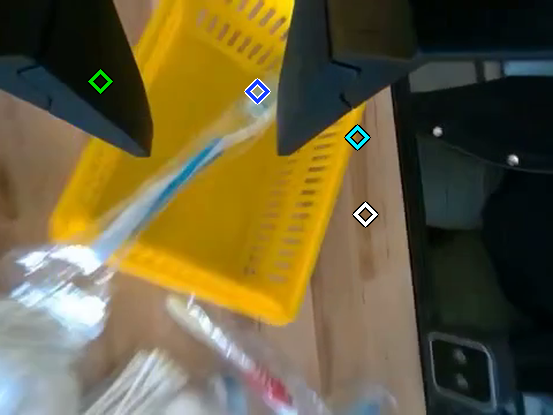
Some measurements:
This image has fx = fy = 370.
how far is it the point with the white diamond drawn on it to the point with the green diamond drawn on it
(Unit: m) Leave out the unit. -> 0.230
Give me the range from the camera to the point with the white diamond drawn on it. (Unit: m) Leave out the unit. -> 0.277
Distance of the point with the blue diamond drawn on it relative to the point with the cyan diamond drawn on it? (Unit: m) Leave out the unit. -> 0.103
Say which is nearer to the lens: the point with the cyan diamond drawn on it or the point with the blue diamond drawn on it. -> point with the blue diamond drawn on it
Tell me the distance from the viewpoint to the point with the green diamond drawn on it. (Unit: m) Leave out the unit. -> 0.073
